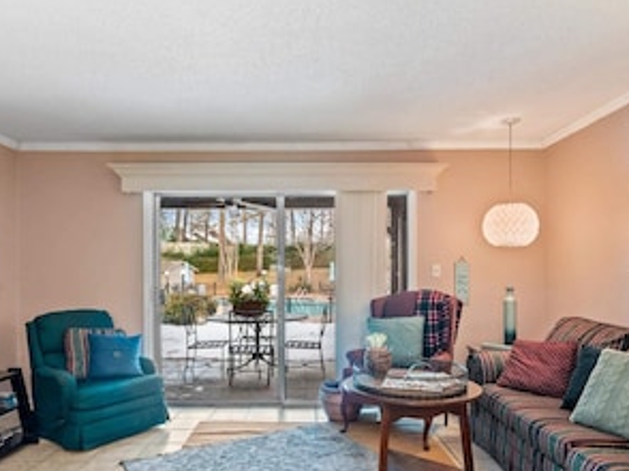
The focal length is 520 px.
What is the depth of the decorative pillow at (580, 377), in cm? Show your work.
Edge pixels: (592, 345), (565, 409)
Actual size: about 41.3 cm
Apparent size = sqrt((592 - 565)^2 + (409 - 345)^2) = 69 px
Distance = focal length * actual size / apparent size = 520 * 41.3 / 69 = 311.2 cm
